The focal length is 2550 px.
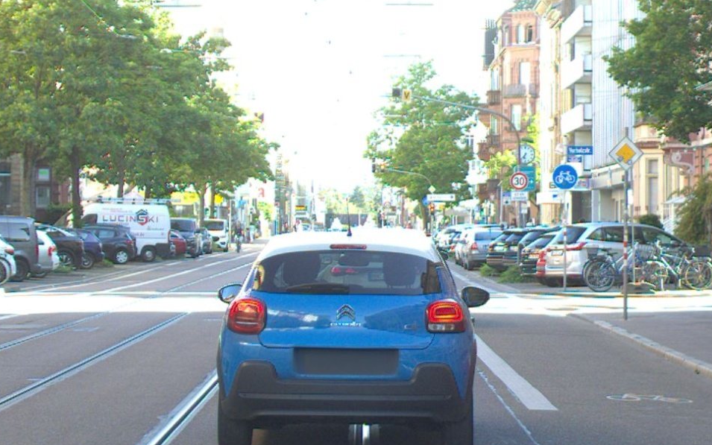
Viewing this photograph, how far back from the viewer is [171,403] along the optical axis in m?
21.6

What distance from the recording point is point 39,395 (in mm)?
22734

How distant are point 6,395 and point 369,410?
7.42 m

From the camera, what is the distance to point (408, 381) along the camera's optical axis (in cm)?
1601

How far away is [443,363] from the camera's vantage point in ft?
52.6

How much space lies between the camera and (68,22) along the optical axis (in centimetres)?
7614

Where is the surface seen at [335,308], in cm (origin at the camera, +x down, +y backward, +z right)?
(54, -1611, -13)

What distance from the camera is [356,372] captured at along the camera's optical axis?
15.9 meters

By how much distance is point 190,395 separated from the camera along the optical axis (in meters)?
22.4

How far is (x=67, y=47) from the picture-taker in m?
76.0

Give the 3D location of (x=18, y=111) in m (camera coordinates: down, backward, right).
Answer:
(-3.27, -75.94, -10.00)

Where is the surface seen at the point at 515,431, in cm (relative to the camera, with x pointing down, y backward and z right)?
(156, -1914, 120)

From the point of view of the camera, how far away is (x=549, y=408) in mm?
21457
